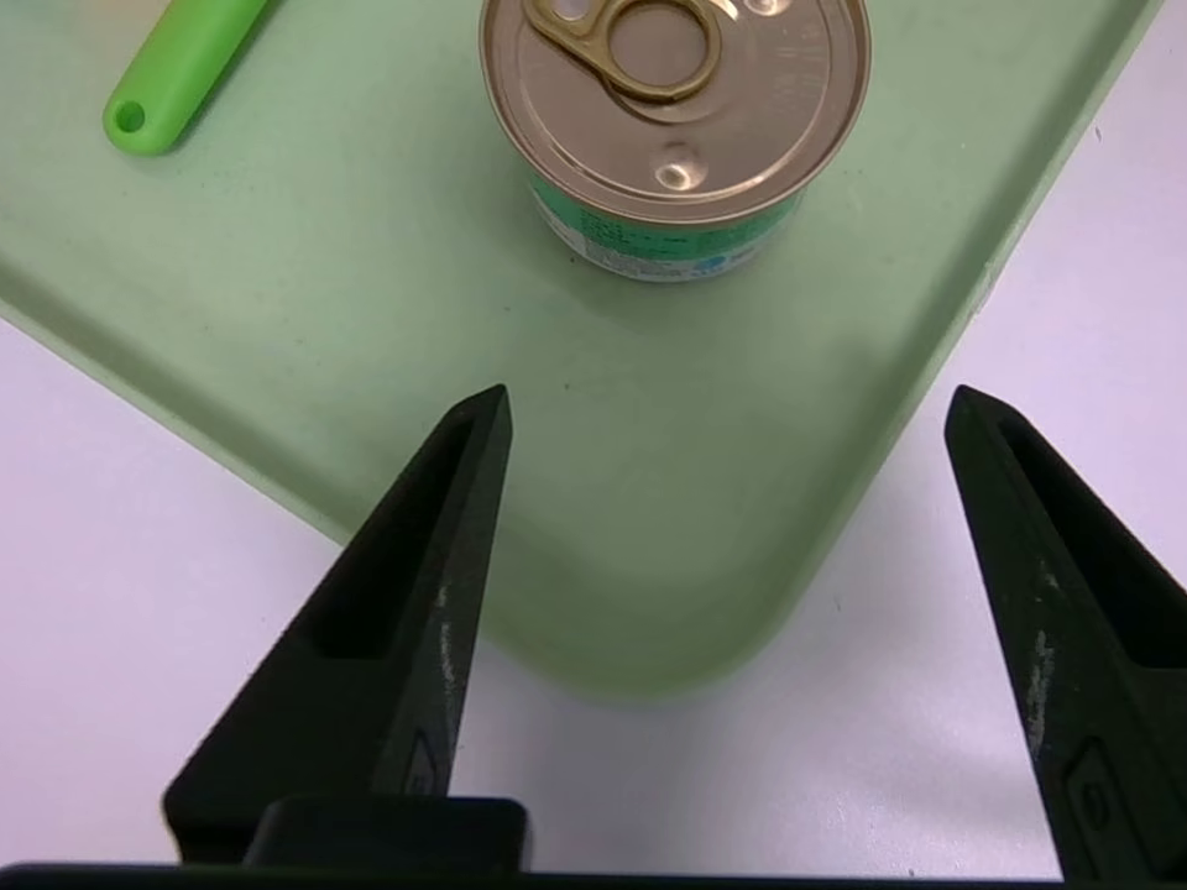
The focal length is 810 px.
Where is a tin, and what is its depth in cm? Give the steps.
Location: (679, 103)
Edges: (512, 140), (842, 140)
Apparent span = 842 - 512 = 330 px
True span ~ 5.2 cm
Distance from the camera = focal length * true span / apparent span = 810 * 5.2 / 330 = 12.8 cm
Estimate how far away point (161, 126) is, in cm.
16.0
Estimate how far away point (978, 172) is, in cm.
18.2
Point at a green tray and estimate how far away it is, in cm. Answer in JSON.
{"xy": [299, 276], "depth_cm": 16.8}
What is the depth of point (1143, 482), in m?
0.175
